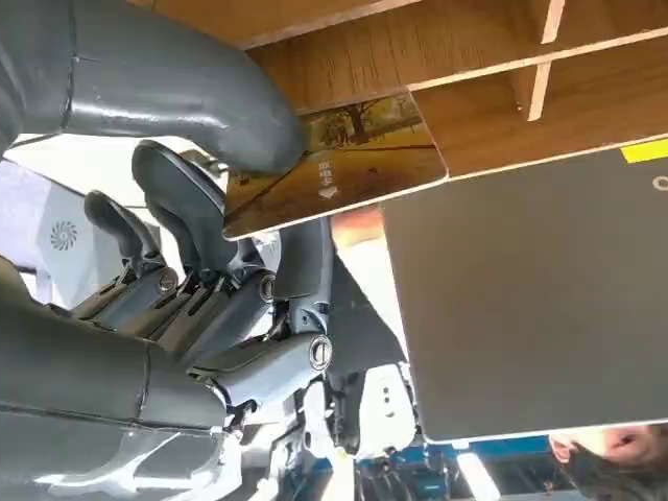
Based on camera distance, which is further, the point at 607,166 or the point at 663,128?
the point at 607,166

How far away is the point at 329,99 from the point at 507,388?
0.171 m

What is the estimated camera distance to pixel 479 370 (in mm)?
235

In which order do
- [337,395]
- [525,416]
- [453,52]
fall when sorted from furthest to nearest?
[337,395]
[525,416]
[453,52]

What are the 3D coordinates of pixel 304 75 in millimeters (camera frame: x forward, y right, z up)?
(138, -9, 54)

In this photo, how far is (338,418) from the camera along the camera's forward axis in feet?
6.924

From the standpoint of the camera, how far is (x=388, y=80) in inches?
5.13

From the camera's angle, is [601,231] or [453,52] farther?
[601,231]

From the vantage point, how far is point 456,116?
154mm

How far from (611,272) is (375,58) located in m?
0.188

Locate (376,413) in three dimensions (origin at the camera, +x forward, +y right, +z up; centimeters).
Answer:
(209.1, 18.9, -75.1)

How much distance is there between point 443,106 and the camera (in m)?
0.157

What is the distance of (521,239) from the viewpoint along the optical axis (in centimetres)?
26.6

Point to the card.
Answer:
[341,167]

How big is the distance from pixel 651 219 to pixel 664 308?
51mm

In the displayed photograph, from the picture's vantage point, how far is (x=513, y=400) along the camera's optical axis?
22.6cm

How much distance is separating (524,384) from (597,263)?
0.079m

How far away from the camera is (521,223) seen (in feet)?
0.889
